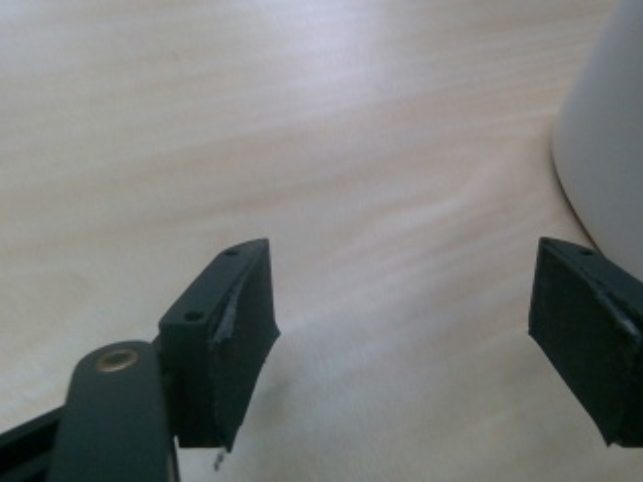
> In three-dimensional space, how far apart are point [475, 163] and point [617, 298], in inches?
4.3 inches.
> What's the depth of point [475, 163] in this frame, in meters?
0.170 meters.
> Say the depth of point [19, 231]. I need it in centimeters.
15.1 centimeters.
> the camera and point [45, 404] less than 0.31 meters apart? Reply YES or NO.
YES.
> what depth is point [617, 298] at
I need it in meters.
0.070 meters.
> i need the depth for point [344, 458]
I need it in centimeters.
11.9 centimeters.
